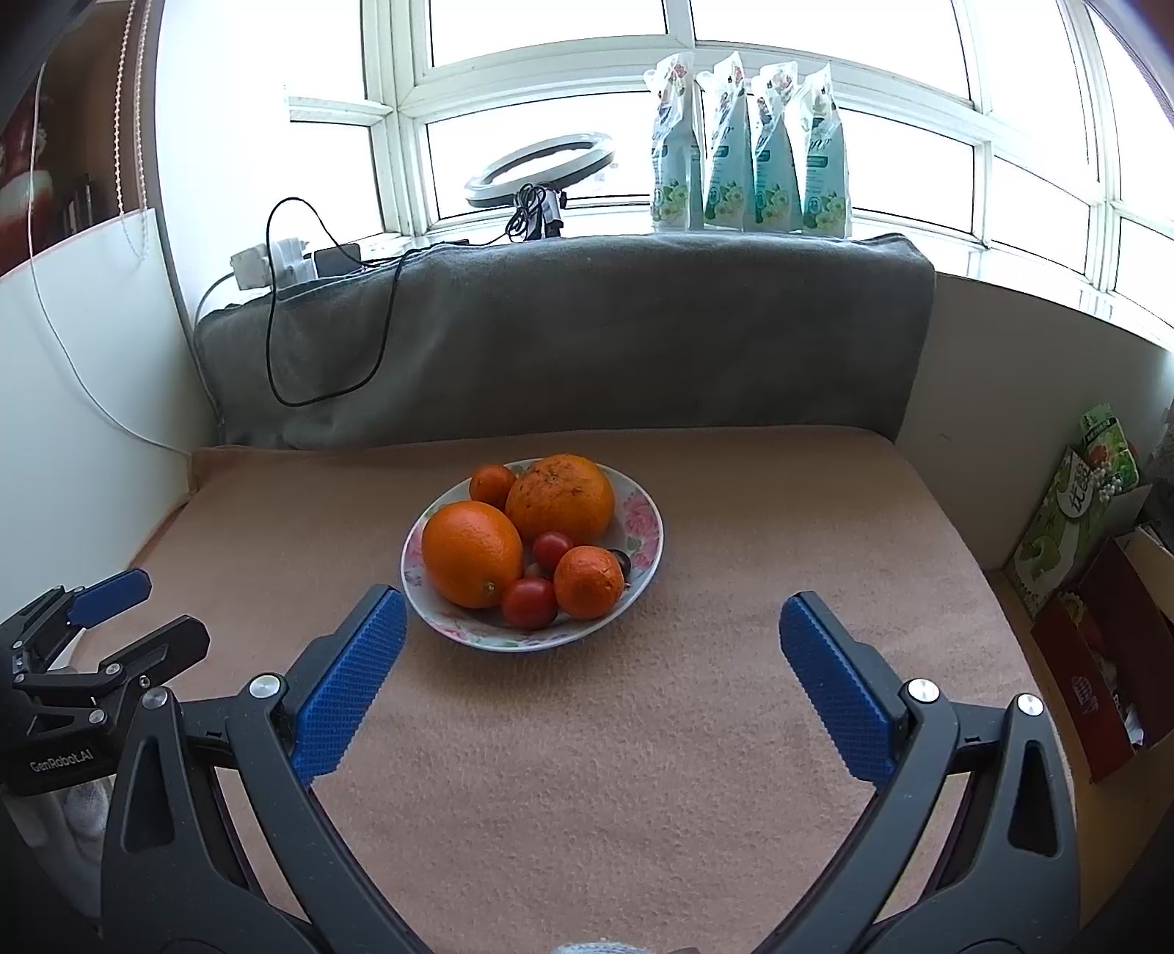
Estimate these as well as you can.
Before I do anything, I need to know how wide the small orange at (588, 577) is. In cm, please. Number only.
3.7
